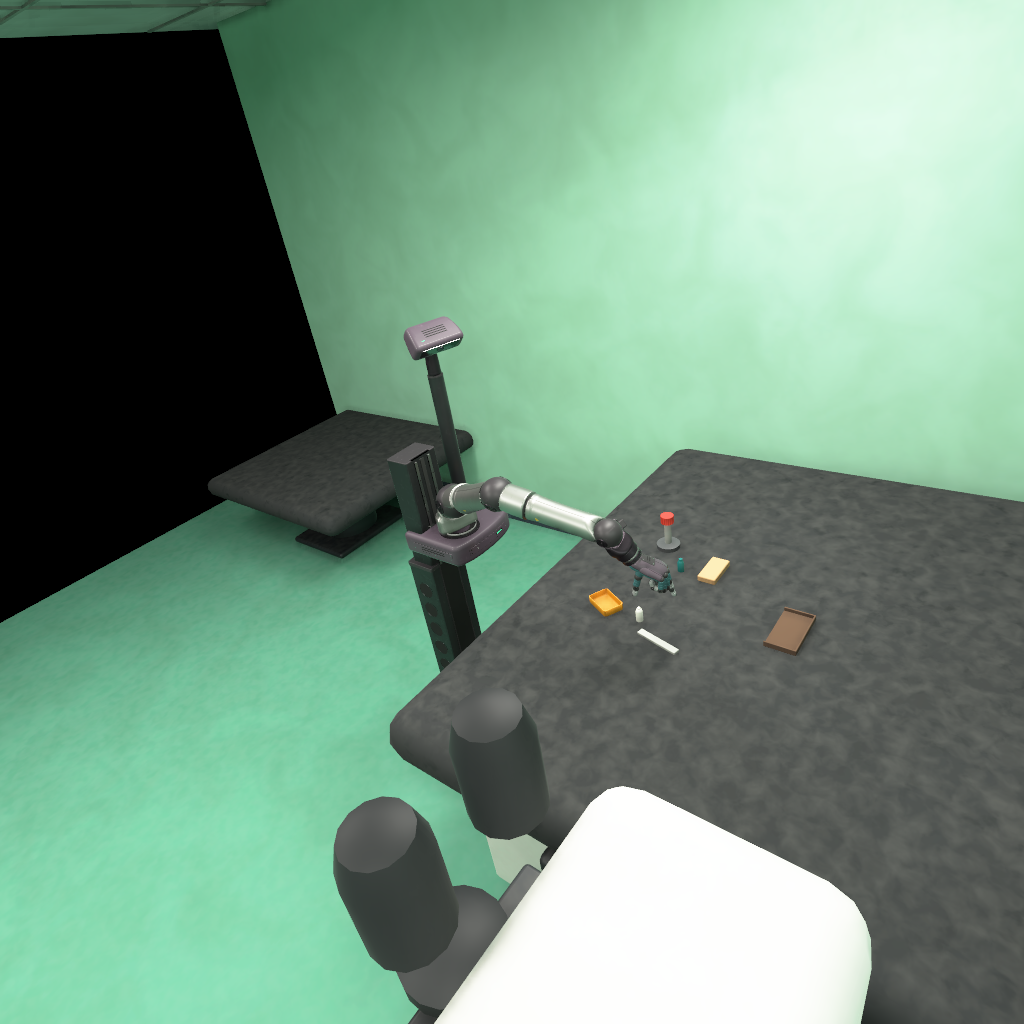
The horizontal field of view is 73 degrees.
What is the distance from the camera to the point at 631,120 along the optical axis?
2.851 m

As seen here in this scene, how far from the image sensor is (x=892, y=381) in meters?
2.726

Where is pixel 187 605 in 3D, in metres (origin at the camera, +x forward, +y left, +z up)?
(4.145, 1.958, -0.564)

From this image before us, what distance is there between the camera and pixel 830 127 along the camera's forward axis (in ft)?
8.009

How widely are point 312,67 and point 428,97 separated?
33.63 inches

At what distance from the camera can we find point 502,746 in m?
0.778

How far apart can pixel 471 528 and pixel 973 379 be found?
1.945 meters

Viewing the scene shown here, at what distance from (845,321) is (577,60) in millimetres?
1548

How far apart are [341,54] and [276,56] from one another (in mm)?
549

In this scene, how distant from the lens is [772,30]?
240.6cm

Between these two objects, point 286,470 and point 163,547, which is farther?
point 163,547

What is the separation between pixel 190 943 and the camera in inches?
91.87

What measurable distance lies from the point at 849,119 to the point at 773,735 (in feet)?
6.951

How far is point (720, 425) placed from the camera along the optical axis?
3292mm

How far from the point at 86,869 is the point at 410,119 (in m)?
3.680

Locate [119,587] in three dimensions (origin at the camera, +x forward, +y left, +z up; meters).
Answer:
(4.456, 2.547, -0.490)

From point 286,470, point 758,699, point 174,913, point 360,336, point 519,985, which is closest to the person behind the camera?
point 519,985

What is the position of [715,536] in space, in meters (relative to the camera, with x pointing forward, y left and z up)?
(2.402, -0.712, -0.086)

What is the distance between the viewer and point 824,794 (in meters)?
1.502

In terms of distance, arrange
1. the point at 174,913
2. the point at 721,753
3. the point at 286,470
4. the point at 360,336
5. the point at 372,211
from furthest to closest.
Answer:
the point at 360,336 > the point at 286,470 > the point at 372,211 > the point at 174,913 > the point at 721,753

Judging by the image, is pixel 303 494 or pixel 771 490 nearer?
pixel 771 490

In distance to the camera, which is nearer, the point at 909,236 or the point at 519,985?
the point at 519,985

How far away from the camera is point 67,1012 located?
2202 mm
